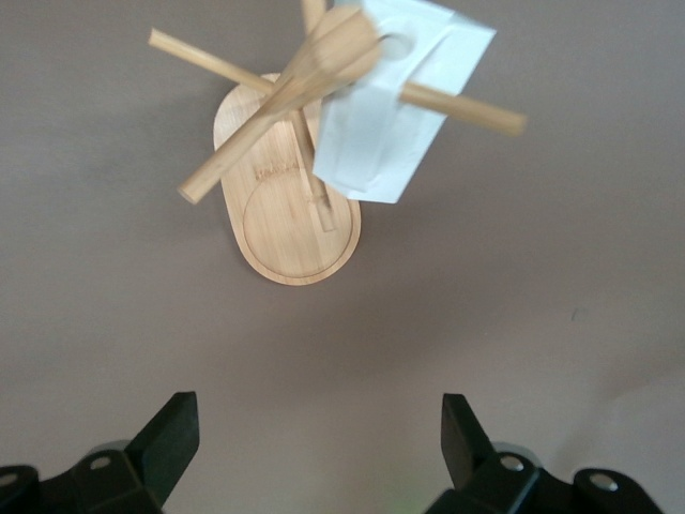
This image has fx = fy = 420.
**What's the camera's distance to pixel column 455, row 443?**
approximately 13.2 centimeters

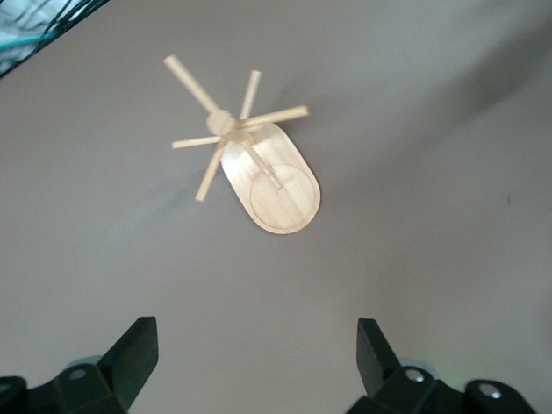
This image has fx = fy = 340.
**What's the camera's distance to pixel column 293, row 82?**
approximately 60.8 centimeters

